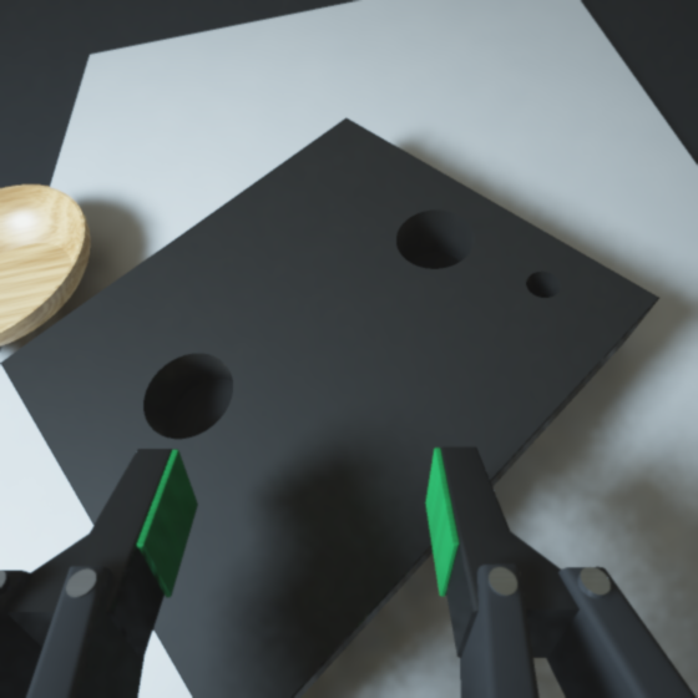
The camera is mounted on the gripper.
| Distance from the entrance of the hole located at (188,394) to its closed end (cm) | 2.1 cm |
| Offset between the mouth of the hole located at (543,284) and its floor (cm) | 1.1 cm |
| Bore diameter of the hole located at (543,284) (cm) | 1.1 cm |
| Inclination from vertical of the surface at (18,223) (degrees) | 51° |
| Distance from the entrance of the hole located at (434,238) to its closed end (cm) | 2.4 cm |
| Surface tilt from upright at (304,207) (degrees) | 90° |
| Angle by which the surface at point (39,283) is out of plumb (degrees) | 90° |
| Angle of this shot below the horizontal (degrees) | 60° |
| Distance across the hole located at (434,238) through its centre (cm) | 2.8 cm |
